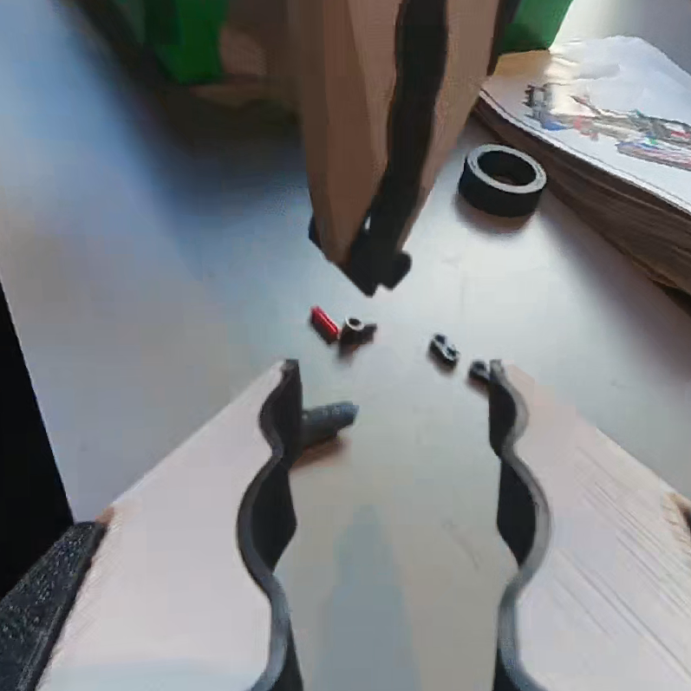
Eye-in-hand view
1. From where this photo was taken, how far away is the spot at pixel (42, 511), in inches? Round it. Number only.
12
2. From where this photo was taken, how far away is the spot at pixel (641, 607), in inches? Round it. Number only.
3
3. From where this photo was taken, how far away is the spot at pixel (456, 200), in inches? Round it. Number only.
14
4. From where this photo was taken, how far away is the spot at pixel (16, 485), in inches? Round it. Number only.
12
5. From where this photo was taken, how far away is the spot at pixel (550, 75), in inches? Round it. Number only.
18
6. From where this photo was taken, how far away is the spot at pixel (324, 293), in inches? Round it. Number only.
12
